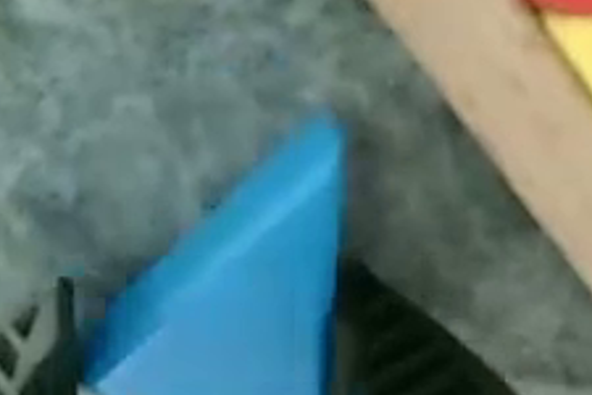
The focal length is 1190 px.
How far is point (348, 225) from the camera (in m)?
0.11
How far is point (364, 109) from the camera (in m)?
0.11
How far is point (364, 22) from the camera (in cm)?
10.4
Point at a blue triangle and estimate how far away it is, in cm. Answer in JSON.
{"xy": [251, 256], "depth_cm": 10.6}
